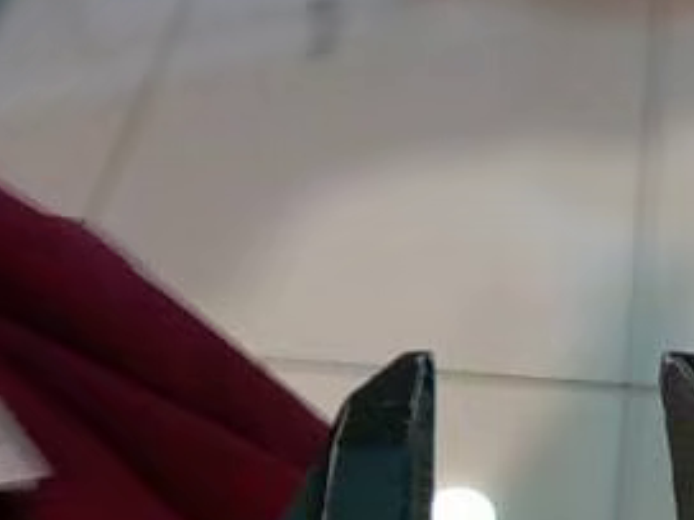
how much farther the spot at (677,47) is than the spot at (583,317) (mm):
136
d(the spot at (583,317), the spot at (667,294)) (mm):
76
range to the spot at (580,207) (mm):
950
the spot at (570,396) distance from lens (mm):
859
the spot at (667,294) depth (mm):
881
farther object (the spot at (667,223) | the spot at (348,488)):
spot at (667,223)
